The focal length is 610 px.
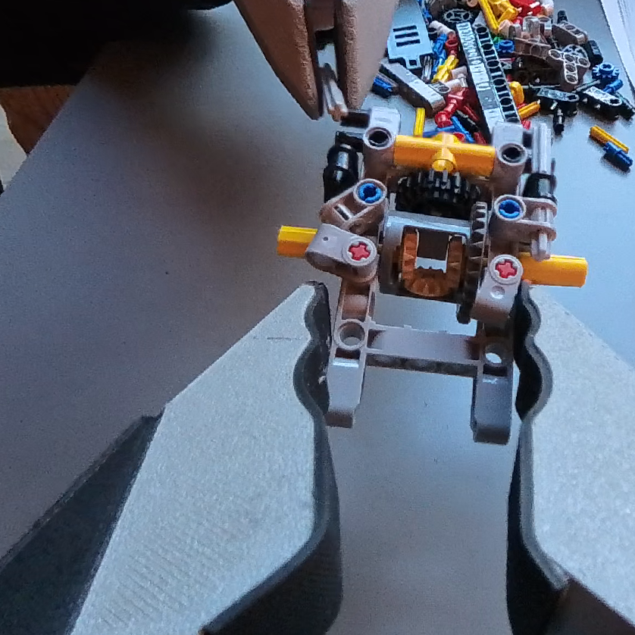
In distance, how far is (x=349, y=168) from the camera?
14.7cm

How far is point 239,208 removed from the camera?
28.5cm

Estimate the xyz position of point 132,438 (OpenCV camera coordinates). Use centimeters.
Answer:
(-2.5, 1.8, 9.4)

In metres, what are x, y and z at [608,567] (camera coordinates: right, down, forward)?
(0.034, 0.029, 0.064)

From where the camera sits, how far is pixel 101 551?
76 mm

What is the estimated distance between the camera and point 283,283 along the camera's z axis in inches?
9.82

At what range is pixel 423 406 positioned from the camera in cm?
20.1

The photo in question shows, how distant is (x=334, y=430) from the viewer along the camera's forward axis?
201 millimetres

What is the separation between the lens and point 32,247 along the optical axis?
0.944 ft

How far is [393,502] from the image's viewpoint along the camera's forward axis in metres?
0.181

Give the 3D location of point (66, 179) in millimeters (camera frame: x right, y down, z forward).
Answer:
(-113, -63, 317)

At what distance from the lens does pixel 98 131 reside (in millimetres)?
341
